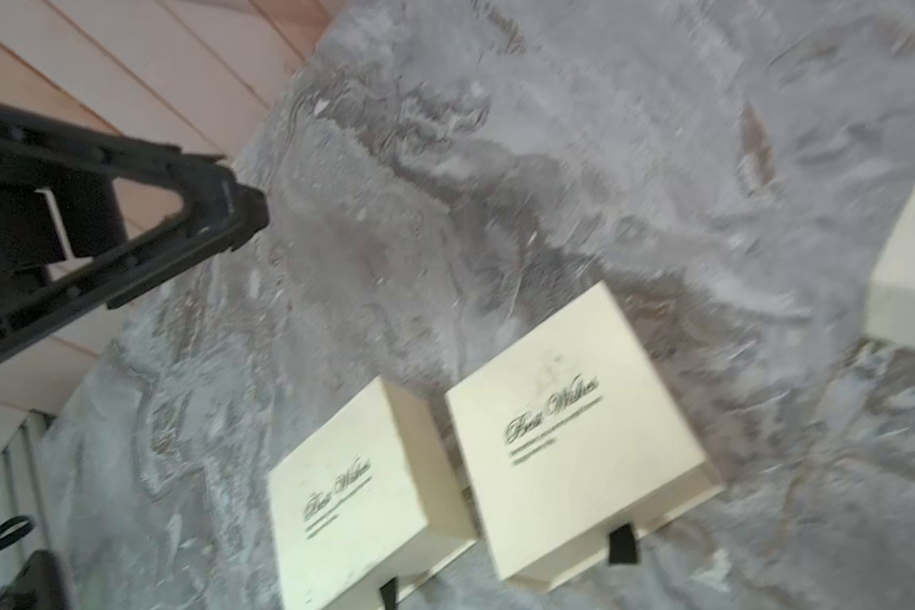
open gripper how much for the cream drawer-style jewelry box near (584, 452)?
7.8 centimetres
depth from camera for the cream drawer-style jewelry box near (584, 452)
18.8 centimetres
